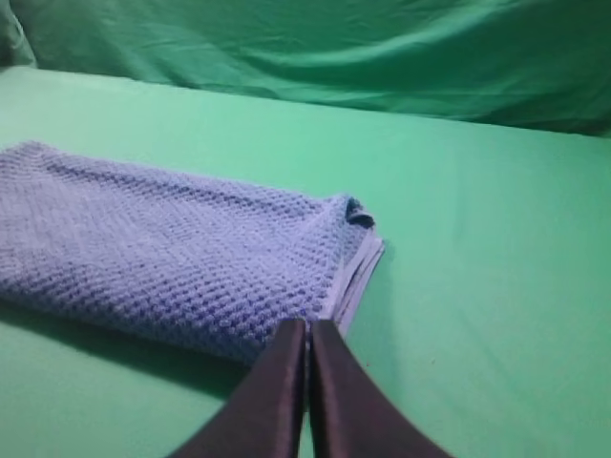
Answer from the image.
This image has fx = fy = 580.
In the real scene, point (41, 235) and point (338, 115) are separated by 37.8 cm, point to point.
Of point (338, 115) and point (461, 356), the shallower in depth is point (461, 356).
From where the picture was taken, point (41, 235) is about 42.3 cm away.
